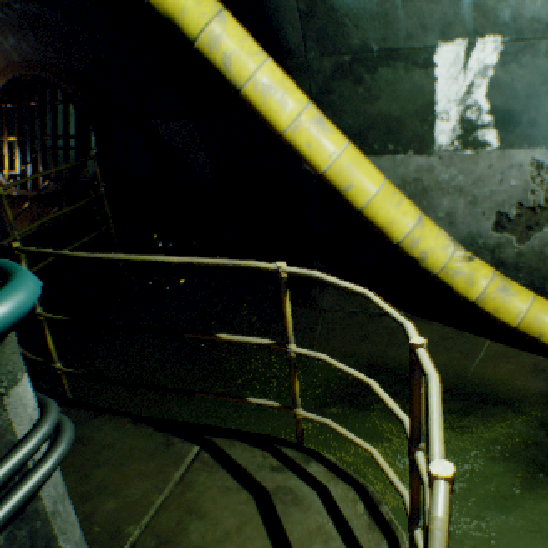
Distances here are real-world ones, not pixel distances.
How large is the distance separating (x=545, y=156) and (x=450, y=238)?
1116 mm

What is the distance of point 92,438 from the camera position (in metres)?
3.76

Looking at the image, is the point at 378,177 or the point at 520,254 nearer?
the point at 378,177

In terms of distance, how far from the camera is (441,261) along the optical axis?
5.04 m

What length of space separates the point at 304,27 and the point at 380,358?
3413mm

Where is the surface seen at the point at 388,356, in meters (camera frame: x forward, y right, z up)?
(5.80, 1.30, -0.95)

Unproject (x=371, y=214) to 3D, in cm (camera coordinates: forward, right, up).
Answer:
(502, 93, 52)

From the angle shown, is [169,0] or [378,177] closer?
[169,0]

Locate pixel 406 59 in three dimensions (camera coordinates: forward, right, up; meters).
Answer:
(5.26, 1.29, 1.99)

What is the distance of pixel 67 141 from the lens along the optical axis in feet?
40.6

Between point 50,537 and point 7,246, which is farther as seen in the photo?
point 7,246

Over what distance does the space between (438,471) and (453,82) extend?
4640 mm

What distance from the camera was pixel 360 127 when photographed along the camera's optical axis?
5741mm

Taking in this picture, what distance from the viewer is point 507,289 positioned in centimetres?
499

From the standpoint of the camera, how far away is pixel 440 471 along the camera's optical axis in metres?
1.32

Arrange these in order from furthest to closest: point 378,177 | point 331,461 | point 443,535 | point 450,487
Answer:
point 378,177, point 331,461, point 450,487, point 443,535

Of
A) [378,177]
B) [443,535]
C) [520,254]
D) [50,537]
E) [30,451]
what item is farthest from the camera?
[520,254]

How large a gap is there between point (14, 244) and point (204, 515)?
229 cm

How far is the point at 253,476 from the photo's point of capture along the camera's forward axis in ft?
10.4

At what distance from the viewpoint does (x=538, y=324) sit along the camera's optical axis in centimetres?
486

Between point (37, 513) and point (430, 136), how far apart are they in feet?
15.9

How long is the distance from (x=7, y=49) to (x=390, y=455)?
462 inches

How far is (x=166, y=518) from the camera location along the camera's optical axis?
9.64 ft
